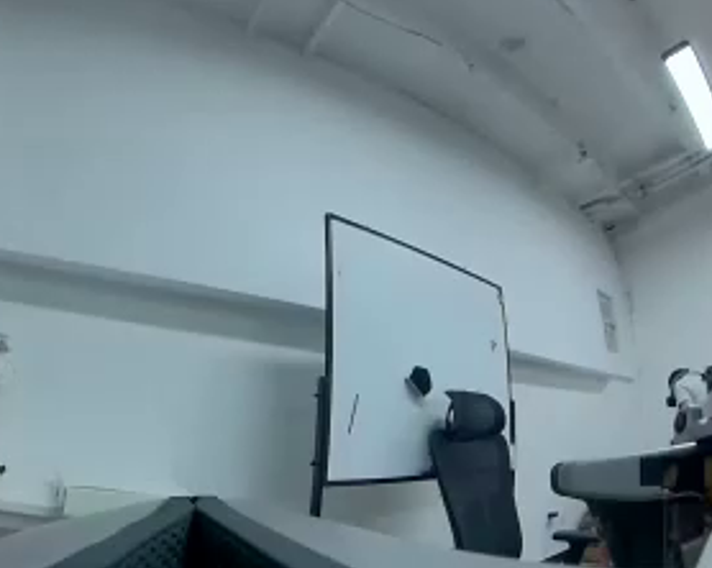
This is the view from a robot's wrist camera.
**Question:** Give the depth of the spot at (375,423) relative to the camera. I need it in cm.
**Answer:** ~131.3 cm.

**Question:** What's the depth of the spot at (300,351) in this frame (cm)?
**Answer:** ~175.1 cm.

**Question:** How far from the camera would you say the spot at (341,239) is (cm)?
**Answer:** ~143.7 cm.

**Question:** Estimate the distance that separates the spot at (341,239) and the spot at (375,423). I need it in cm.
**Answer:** ~65.0 cm.

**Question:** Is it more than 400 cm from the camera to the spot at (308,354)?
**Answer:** No.

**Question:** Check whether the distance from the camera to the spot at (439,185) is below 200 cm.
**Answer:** No.

